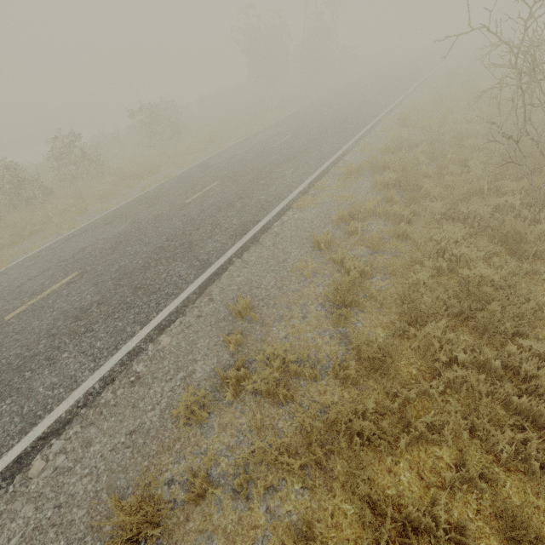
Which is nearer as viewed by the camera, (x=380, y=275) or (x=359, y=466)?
(x=359, y=466)

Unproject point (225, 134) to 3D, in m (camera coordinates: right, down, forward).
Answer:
(-3.12, -9.08, 17.98)

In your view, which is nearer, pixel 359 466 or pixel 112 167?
pixel 359 466

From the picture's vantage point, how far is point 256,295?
567 cm

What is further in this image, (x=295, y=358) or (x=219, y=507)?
(x=295, y=358)

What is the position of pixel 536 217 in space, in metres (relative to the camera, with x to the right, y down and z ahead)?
(5.56, -1.15, 5.73)

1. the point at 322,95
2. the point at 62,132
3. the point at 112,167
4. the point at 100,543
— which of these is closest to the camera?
the point at 100,543

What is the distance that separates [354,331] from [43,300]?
7233 millimetres

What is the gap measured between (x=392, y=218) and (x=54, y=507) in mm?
7901

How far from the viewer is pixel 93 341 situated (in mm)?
5258

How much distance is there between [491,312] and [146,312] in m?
6.06

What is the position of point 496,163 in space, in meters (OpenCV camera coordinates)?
(6.79, -3.30, 8.28)

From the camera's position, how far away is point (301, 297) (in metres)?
5.36

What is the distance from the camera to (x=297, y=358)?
4.35 m

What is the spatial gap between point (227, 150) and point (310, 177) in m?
7.17

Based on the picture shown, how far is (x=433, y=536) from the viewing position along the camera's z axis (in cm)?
269

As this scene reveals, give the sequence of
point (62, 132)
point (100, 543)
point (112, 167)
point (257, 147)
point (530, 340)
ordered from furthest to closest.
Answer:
point (62, 132) → point (112, 167) → point (257, 147) → point (530, 340) → point (100, 543)

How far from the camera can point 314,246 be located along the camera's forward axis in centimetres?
642

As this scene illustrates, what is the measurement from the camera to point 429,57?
89.0 ft

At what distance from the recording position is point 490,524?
2635 millimetres

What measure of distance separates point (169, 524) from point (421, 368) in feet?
12.3

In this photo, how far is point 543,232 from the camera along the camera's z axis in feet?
17.7

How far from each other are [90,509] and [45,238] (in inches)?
419
